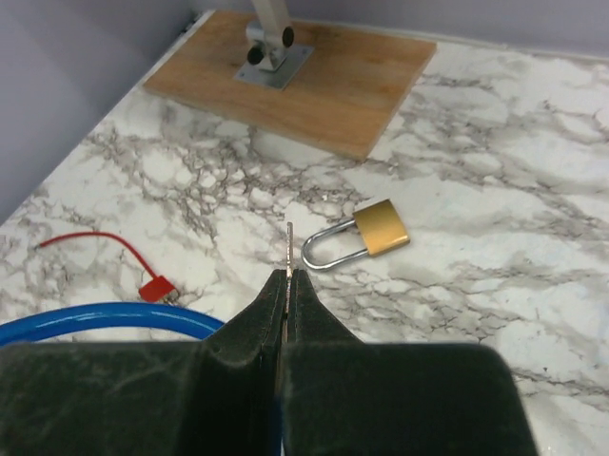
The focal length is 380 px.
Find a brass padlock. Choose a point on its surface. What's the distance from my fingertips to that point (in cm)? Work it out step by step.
Where the fingertips would meet: pixel (291, 279), depth ≈ 14.9 cm
Brass padlock: pixel (382, 228), depth ≈ 40.1 cm
Ahead = object depth − fingertip depth = 40.1 − 14.9 = 25.2 cm
Right of the fingertips ≈ 8.6 cm
Down from the fingertips ≈ -2.1 cm
Total distance = √(ahead² + right² + down²) = √(25.2² + 8.6² + (-2.1)²) = 26.7 cm
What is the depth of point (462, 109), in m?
0.472
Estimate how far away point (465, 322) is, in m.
0.349
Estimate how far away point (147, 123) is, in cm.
62.0
